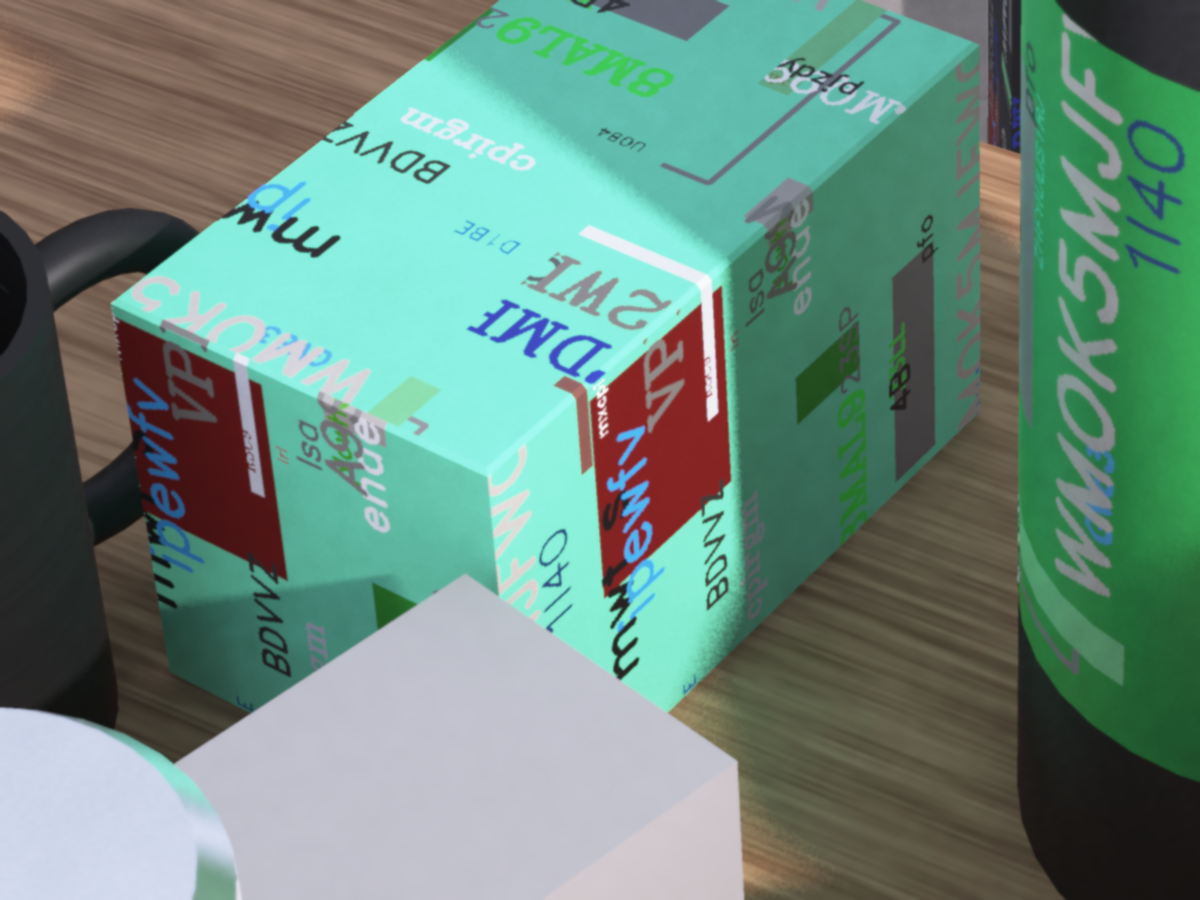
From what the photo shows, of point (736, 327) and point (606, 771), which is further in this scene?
point (736, 327)

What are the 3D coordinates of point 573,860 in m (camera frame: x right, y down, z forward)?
(-0.003, 0.054, 0.585)

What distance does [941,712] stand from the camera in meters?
0.686

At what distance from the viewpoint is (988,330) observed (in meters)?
0.756

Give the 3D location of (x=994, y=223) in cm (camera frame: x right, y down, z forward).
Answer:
(6.9, -3.9, 77.9)

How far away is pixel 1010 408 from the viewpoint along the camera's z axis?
740mm

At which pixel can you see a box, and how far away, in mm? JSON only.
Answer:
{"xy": [566, 338], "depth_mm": 641}

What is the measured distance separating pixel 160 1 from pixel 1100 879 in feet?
0.965

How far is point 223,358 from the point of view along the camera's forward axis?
0.644m

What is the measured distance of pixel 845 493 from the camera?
710 mm

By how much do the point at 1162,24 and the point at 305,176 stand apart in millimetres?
175

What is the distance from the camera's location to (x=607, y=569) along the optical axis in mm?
656

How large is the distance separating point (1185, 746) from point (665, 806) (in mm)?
75

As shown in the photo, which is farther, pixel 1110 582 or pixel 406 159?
pixel 406 159

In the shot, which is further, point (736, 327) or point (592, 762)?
point (736, 327)

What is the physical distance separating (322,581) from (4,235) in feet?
0.226

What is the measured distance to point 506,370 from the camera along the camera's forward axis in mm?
636

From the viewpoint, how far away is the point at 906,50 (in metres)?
0.690
